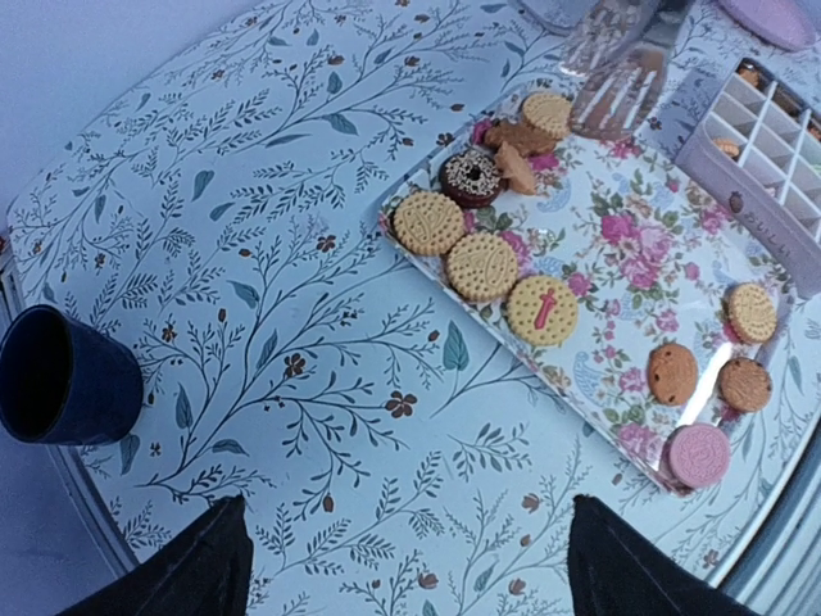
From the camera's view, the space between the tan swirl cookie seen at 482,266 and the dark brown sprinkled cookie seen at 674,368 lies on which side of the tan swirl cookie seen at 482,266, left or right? right
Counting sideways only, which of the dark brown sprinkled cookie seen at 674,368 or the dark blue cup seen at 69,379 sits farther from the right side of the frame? the dark blue cup
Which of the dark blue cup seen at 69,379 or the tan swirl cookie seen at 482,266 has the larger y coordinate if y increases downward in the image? the dark blue cup
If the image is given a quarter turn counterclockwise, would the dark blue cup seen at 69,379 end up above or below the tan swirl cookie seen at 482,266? below
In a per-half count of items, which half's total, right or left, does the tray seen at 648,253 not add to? left
